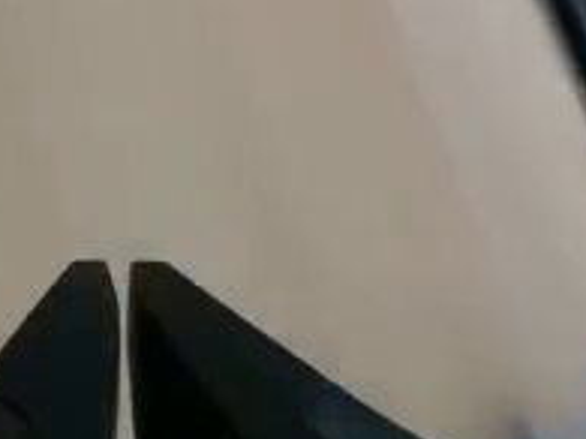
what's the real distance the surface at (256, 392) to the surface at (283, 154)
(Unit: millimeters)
234 mm or so.
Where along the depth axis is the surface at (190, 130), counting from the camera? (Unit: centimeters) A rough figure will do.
About 30 cm.
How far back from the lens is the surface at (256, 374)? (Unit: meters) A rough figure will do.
About 0.08 m.
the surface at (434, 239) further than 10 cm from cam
yes
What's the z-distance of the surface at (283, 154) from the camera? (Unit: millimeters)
It's 310 mm away.
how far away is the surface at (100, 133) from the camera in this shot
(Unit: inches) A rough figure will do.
Somewhere near 12 in.
